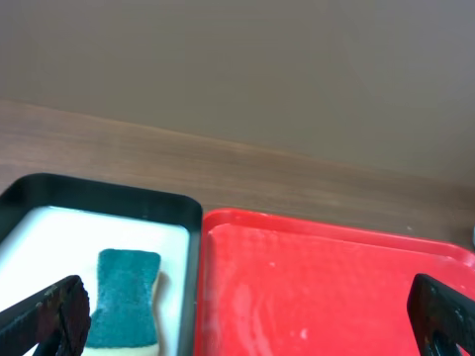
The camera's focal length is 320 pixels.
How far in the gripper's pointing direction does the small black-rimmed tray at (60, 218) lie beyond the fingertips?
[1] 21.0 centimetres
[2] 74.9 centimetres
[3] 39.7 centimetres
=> 1
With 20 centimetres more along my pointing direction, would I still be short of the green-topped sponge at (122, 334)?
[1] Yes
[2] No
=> 2
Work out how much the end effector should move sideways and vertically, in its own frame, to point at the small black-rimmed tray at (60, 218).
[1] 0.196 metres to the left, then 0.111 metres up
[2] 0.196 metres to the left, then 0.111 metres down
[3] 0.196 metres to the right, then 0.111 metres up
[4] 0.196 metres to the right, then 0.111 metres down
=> 2
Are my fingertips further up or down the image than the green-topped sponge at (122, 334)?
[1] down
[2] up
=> 2
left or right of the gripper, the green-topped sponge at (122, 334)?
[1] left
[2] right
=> 1
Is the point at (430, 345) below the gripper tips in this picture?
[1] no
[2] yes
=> 2
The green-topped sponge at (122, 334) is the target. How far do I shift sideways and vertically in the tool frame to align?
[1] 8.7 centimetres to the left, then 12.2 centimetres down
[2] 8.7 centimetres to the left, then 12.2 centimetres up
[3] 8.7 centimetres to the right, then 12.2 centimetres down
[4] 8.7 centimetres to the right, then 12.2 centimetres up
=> 1
